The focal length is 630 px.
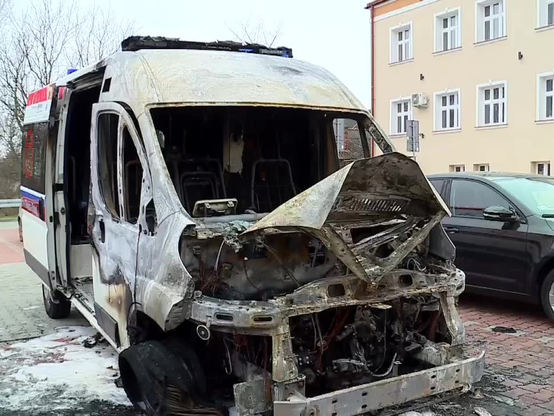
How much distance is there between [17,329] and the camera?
7.20m

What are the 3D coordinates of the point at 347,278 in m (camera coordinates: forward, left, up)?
(3.88, -0.43, -0.43)

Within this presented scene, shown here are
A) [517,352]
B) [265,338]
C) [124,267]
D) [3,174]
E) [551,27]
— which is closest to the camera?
[265,338]

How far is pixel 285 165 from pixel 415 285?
2457 mm

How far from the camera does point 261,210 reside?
6.08 m

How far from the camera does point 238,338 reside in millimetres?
3746

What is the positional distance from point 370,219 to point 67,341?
3.99 m

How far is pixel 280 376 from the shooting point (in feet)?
11.5

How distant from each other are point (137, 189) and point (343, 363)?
2375 mm

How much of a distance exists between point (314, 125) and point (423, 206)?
2.29m

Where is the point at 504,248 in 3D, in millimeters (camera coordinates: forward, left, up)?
(7117, -2555, -452)

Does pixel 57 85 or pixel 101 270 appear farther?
pixel 57 85

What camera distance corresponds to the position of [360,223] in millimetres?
4054

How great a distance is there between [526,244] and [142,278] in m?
4.52

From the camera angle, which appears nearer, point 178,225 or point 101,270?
point 178,225

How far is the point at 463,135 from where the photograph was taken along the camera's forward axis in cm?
2369

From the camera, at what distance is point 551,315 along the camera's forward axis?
667cm

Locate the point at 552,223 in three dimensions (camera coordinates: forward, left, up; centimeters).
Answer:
(676, -294, -17)

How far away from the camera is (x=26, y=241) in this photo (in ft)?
26.6

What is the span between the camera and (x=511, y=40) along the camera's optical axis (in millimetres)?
21833

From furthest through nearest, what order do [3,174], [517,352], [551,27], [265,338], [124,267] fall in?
[3,174] > [551,27] > [517,352] > [124,267] > [265,338]

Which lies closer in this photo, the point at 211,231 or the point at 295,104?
the point at 211,231

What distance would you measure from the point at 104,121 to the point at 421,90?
852 inches
